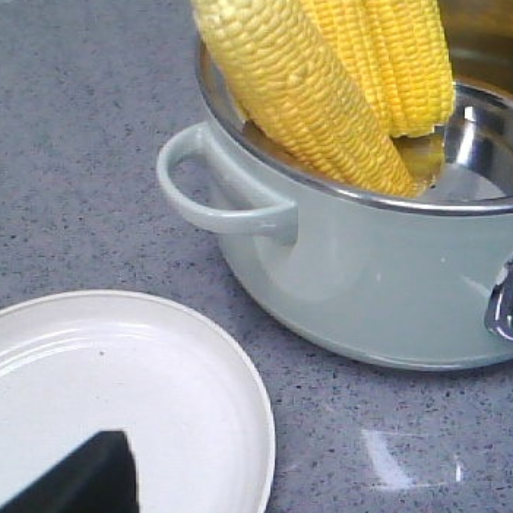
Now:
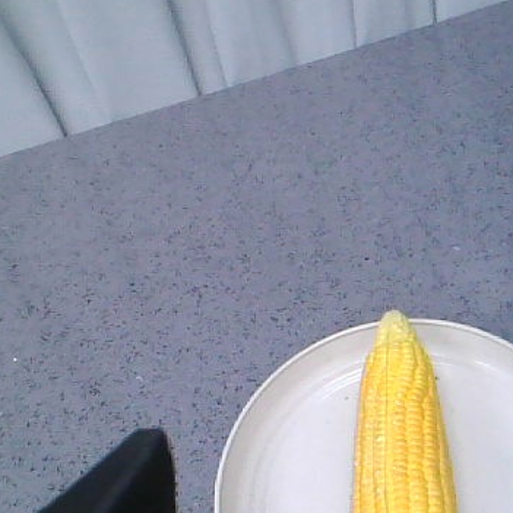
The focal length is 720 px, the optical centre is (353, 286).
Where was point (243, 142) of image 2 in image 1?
out of view
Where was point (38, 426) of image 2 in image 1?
out of view
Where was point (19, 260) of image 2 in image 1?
out of view
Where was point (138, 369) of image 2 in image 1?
out of view
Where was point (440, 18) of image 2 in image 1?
out of view
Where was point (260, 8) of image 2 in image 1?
out of view
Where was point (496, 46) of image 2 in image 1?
[145, 1]
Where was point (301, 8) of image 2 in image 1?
out of view
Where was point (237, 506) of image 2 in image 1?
out of view
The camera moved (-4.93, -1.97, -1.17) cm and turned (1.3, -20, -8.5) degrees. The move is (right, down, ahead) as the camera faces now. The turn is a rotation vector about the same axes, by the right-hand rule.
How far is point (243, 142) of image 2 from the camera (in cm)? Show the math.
Same point in image 1: out of view, so can't triangulate
Estimated depth ≈ 63.2 cm
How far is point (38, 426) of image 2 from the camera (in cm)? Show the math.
Same point in image 1: out of view, so can't triangulate
Estimated depth ≈ 46.1 cm
